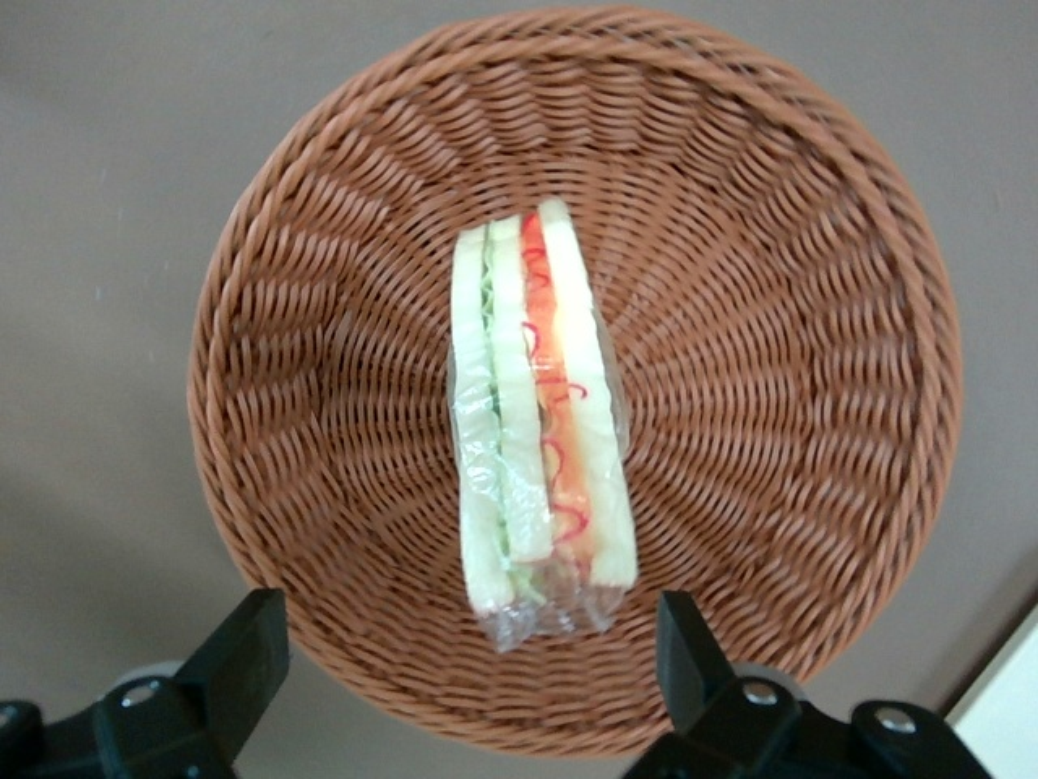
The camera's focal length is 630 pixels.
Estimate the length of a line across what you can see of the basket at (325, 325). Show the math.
Physical span ≈ 29.0 cm
Edge pixels: (218, 525), (928, 226)
Span in the image = √((928 - 218)² + (525 - 226)²) = 770 px
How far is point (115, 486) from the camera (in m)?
0.31
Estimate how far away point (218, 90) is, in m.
0.27
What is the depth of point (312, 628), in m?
0.26
